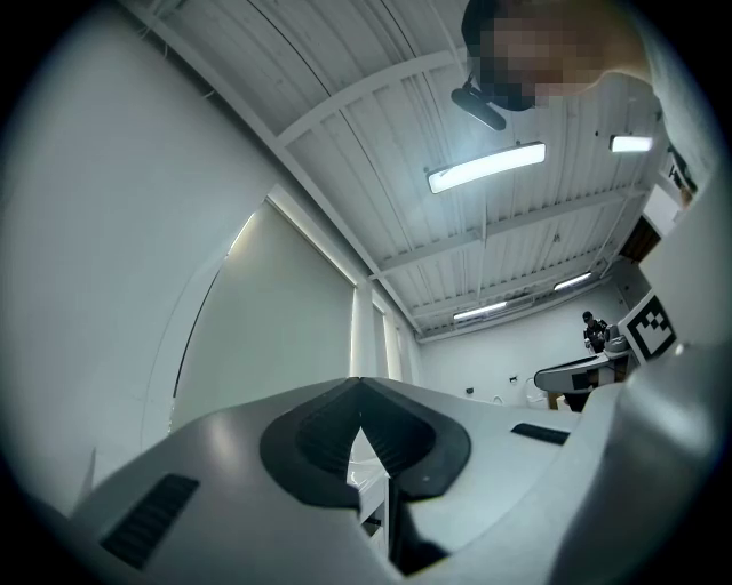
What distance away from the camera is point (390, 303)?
3.194 metres

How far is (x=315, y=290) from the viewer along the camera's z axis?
1.584 meters

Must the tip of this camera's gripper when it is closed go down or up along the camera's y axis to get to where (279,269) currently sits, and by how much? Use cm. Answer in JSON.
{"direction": "up", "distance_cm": 24.1}

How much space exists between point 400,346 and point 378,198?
9.173ft

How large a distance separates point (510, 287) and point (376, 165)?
357.3 centimetres

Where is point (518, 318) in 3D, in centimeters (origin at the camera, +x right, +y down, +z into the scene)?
(438.3, 70.6, 394.0)

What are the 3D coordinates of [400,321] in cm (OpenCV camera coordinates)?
(76.2, 59.9, 359.1)

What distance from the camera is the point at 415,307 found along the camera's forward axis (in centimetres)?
386.1

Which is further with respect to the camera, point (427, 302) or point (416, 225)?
point (427, 302)

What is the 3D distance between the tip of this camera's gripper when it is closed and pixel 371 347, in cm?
192.9

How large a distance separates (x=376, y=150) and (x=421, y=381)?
4.807 metres

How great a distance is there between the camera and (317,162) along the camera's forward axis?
52.14 inches

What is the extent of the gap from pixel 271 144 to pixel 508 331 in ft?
19.625

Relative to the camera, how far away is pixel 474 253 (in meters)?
2.408

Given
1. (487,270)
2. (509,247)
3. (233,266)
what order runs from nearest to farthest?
1. (233,266)
2. (509,247)
3. (487,270)

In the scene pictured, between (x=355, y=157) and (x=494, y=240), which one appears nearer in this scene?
(x=355, y=157)

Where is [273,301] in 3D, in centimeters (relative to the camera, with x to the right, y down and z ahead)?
(-63.2, 5.2, 111.6)

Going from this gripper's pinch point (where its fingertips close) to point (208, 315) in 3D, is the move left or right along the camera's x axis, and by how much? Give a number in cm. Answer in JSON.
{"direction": "left", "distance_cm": 78.9}

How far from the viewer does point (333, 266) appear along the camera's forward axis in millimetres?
2020

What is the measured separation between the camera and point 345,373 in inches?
64.63

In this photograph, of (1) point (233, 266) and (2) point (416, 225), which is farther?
(2) point (416, 225)

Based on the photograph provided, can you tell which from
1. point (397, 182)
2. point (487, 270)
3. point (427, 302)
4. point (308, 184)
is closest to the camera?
point (308, 184)

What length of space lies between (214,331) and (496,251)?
349.5cm

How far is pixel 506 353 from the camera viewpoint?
3728mm

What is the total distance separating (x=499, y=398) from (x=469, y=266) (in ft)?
10.617

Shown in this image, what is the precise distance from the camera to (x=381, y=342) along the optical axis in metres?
2.765

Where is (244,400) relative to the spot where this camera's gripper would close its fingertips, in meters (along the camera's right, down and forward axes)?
(-0.640, 0.509, 0.598)
